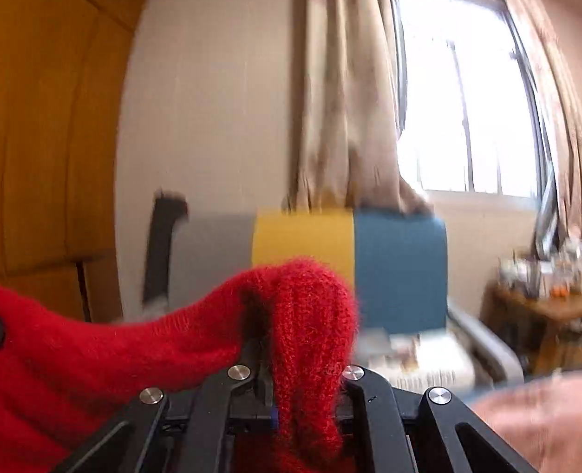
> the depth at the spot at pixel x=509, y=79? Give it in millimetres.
Approximately 1225 millimetres.
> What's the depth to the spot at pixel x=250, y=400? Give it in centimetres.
Estimated at 7.3 centimetres.
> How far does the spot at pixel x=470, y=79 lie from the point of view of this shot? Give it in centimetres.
Approximately 127.3 centimetres.
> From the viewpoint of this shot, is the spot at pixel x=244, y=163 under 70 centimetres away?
No.
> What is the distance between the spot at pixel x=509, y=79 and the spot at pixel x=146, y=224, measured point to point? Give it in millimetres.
roughly 2430 millimetres
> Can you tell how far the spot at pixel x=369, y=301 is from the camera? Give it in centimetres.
Maybe 102.9 centimetres.
